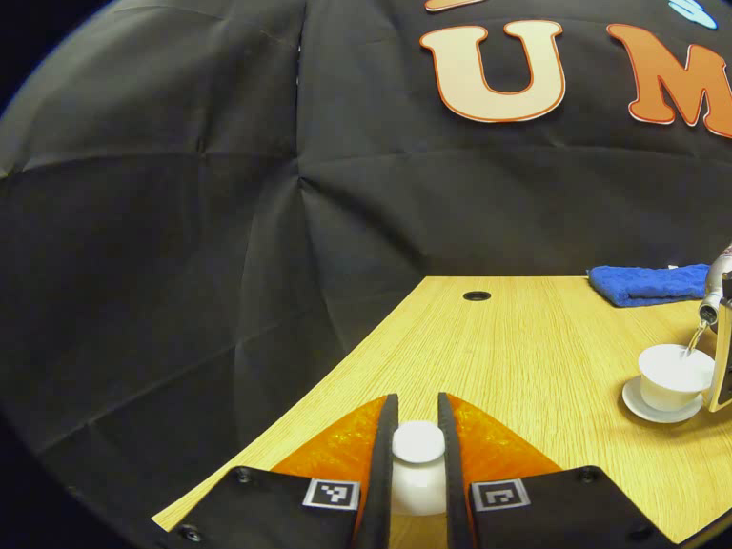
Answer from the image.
(1) Given the surface at [357, 352] and the surface at [321, 127], return the one farther from the camera.
Solution: the surface at [321, 127]
(2) Given the surface at [536, 304] and the surface at [396, 213], return the one farther from the camera.
Solution: the surface at [396, 213]
(3) Given the surface at [344, 267] and the surface at [204, 144], return the one farther from the camera.
Solution: the surface at [344, 267]
